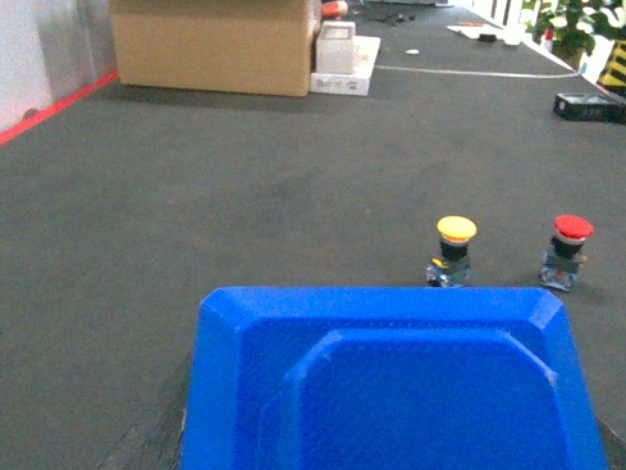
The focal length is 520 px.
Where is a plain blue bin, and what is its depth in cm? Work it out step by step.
Position in the image: (343, 404)
Endpoints: (188, 404), (589, 404)
Apparent size = 589 - 188 = 401 px
Physical size ≈ 5.1 cm
Distance from the camera = focal length × physical size / apparent size = 520 × 5.1 / 401 = 6.6 cm
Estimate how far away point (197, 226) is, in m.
0.69
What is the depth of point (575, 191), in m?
0.82
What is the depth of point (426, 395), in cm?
6.3
